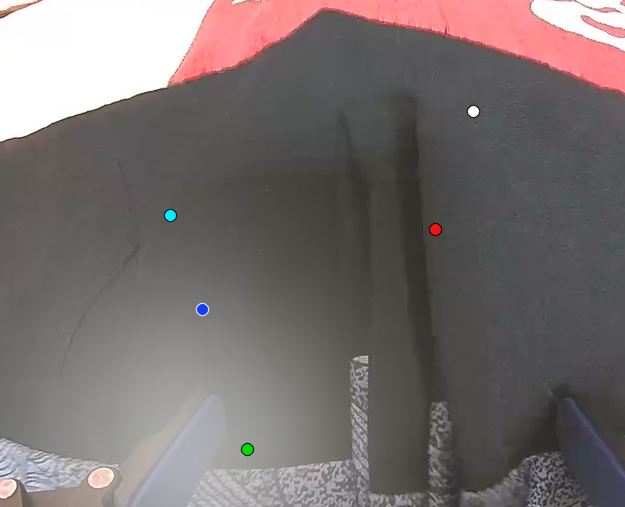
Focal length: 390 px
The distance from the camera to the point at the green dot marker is 11 centimeters.
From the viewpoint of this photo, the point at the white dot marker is 12 centimeters away.
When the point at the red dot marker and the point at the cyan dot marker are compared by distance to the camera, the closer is the point at the red dot marker.
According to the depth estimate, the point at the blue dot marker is 12 centimeters from the camera.
